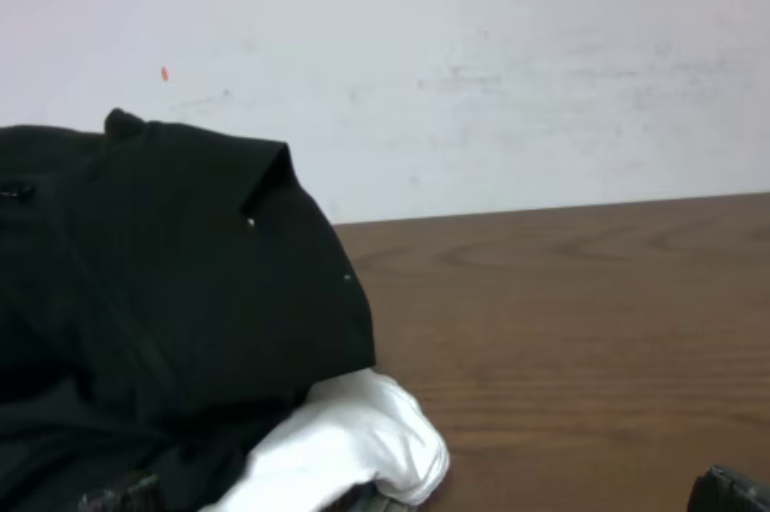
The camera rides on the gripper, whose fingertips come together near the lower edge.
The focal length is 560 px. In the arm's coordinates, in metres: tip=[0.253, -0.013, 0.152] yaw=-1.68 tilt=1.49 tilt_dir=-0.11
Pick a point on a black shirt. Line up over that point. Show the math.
Black shirt: pixel (102, 316)
Where the gripper would land: below the picture
Offset right in the picture ≈ -0.104 m
Offset up in the picture ≈ 0.084 m
Picture right, in the arm's axes = (cos(yaw), sin(yaw)) = (cos(-1.68), sin(-1.68)) = (-0.109, -0.994)
Picture up, in the arm's axes = (-sin(yaw), cos(yaw)) = (0.994, -0.109)
Move = offset right × picture right + offset up × picture up = -0.104 × (-0.109, -0.994) + 0.084 × (0.994, -0.109) = (0.095, 0.094) m
Target = tip + move = (0.253, -0.013) + (0.095, 0.094) = (0.348, 0.081) m
Distance to move = √(0.095² + 0.094²) = 0.134 m
Already lined up (within 0.02 m)? 0.134 ≥ 0.02, so no
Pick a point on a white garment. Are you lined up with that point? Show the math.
White garment: pixel (325, 454)
Where the gripper would land: below the picture
Offset right in the picture ≈ -0.044 m
Offset up in the picture ≈ 0.099 m
Picture right, in the arm's axes = (cos(yaw), sin(yaw)) = (cos(-1.68), sin(-1.68)) = (-0.109, -0.994)
Picture up, in the arm's axes = (-sin(yaw), cos(yaw)) = (0.994, -0.109)
Move = offset right × picture right + offset up × picture up = -0.044 × (-0.109, -0.994) + 0.099 × (0.994, -0.109) = (0.103, 0.033) m
Target = tip + move = (0.253, -0.013) + (0.103, 0.033) = (0.356, 0.020) m
Distance to move = √(0.103² + 0.033²) = 0.108 m
Lined up (within 0.02 m)? 0.108 ≥ 0.02, so no
